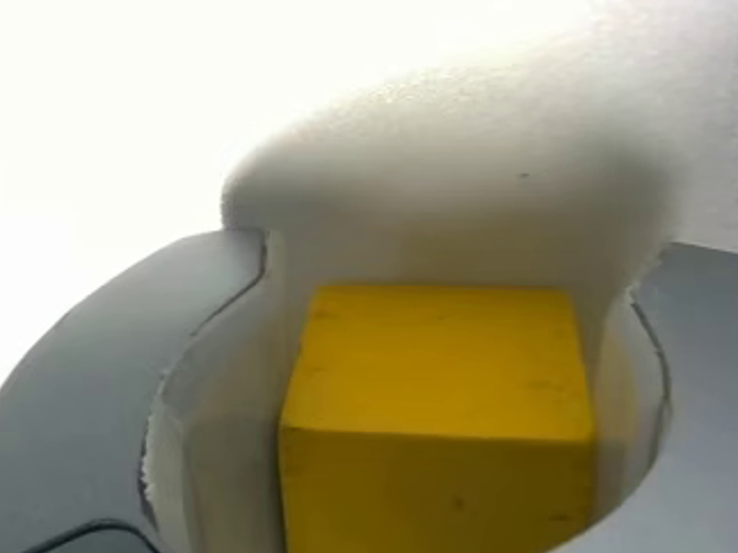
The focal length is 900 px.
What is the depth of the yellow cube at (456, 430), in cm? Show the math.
Actual span ≈ 3.7 cm
Edges: (279, 444), (592, 421)
Span in pixels = √((592 - 279)² + (444 - 421)²) = 314 px
Depth = focal length · actual span / span in pixels = 900 · 3.7 / 314 = 10.6 cm
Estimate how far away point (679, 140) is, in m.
0.120
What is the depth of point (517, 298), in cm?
13.0
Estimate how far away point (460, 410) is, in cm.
10.9
